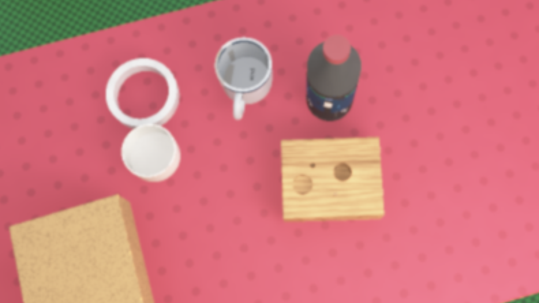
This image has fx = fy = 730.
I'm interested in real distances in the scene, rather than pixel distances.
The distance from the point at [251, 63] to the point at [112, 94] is 194 millimeters.
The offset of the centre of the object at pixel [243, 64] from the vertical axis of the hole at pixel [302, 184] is 172 millimeters.
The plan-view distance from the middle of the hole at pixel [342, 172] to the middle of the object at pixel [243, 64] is 188 millimeters.
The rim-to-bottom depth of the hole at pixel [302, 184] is 8 millimeters.
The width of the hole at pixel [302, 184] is 26 millimeters.
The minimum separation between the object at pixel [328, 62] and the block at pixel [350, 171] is 34 millimeters.
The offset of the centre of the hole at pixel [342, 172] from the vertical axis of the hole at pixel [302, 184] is 54 millimeters.
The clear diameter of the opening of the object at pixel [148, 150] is 67 millimeters.
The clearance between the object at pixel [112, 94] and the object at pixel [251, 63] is 60 millimeters.
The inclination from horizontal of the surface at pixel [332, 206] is 0 degrees.
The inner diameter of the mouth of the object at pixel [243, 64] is 67 millimeters.
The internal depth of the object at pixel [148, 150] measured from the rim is 38 millimeters.
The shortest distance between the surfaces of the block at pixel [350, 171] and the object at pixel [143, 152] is 137 millimeters.
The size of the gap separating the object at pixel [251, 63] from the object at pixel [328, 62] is 48 millimeters.
